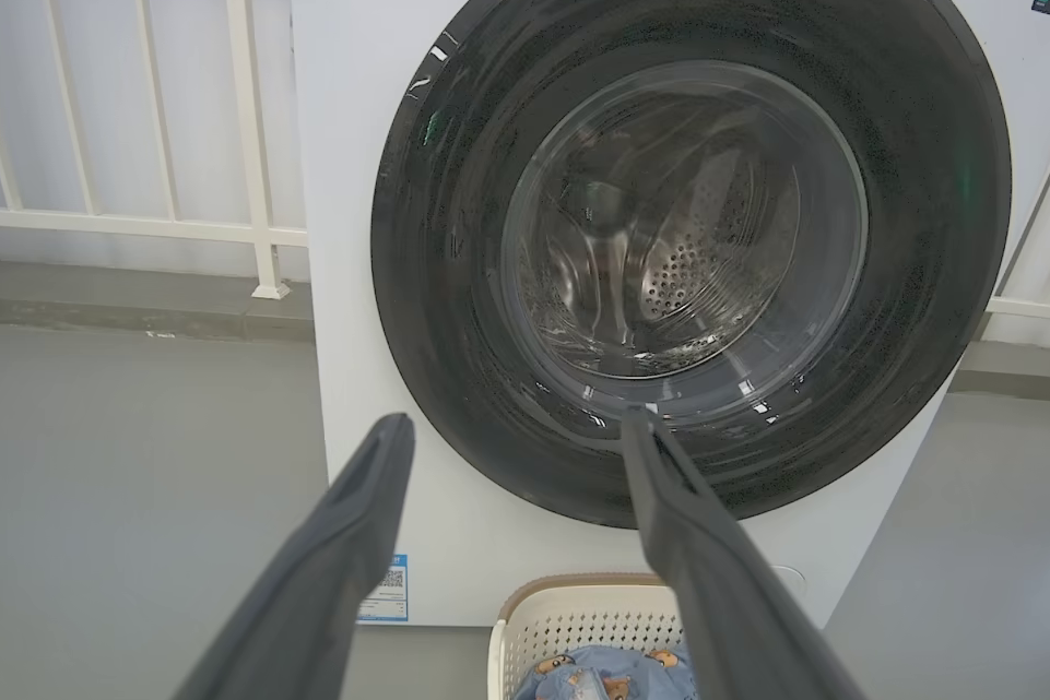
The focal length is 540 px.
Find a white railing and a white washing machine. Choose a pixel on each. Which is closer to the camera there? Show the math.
White railing: pixel (259, 233), depth ≈ 110.2 cm
White washing machine: pixel (672, 165), depth ≈ 40.6 cm
Compare the depths: 40.6 < 110.2
Answer: white washing machine
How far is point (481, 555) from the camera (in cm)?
52.1
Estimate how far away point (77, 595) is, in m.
0.580
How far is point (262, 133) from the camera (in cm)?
103.2
